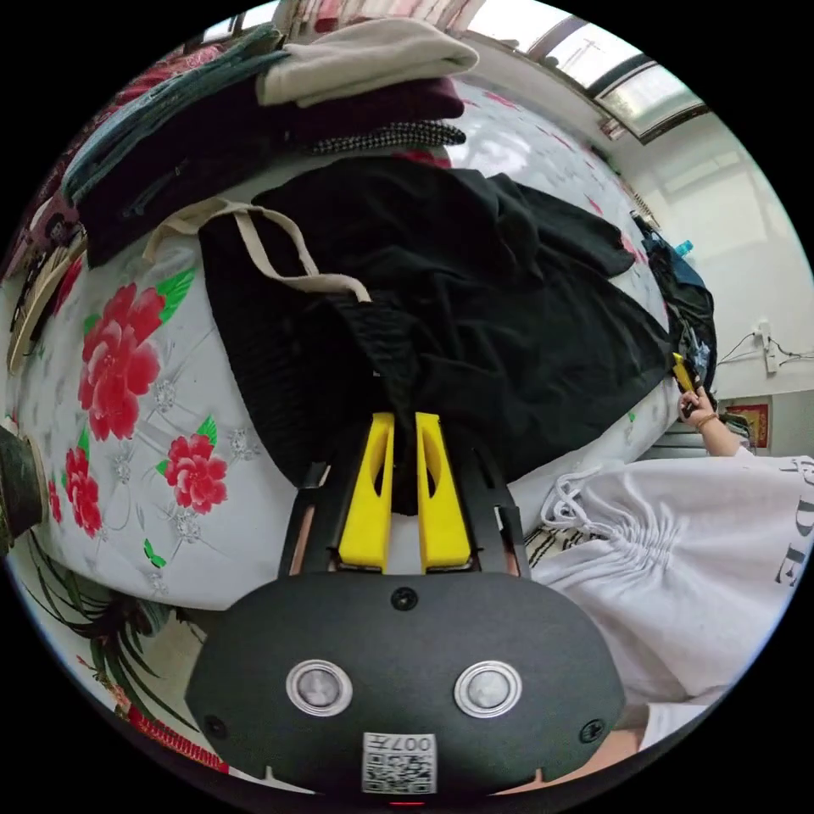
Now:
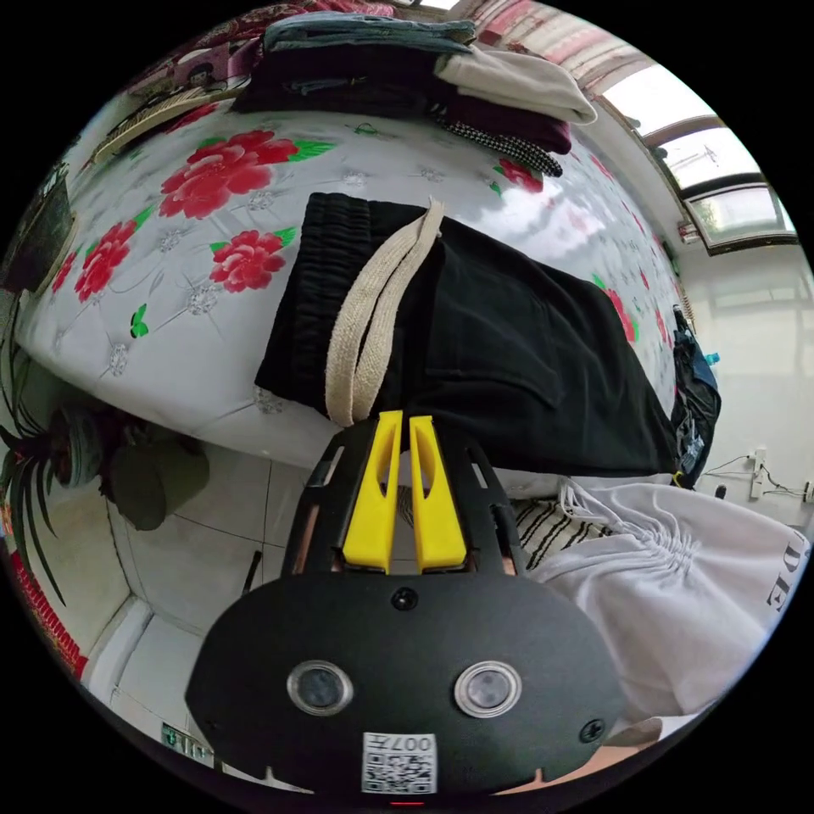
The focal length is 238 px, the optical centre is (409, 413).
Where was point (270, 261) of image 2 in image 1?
[213, 467]
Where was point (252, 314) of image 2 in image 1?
[236, 526]
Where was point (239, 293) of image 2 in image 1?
[210, 513]
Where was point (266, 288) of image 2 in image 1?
[228, 498]
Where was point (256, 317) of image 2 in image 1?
[239, 529]
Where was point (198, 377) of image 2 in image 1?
[230, 586]
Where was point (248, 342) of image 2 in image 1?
[247, 551]
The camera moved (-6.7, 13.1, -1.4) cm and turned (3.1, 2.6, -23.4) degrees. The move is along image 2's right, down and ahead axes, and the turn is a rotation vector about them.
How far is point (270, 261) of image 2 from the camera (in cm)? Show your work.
Same point in image 1: (213, 467)
Lens distortion: too large to triangulate
Depth by eye ≈ 18.3 cm
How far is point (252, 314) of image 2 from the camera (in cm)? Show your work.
Same point in image 1: (236, 526)
Lens distortion: too large to triangulate
Depth by eye ≈ 17.7 cm
